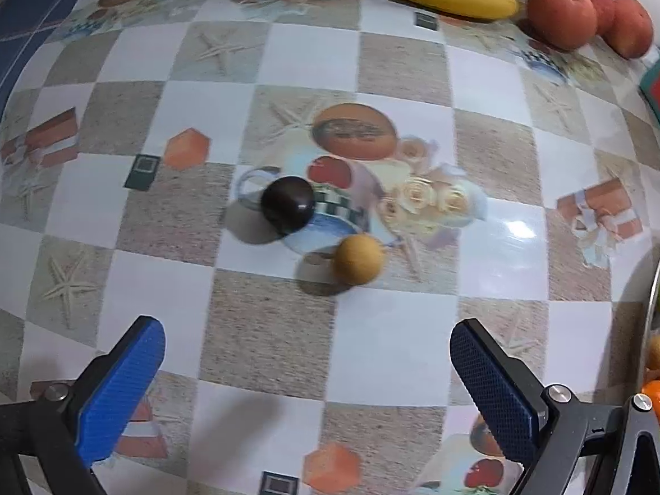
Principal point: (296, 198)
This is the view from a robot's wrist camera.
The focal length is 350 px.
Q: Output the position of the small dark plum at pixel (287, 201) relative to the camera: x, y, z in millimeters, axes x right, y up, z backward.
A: (-8, 8, -169)
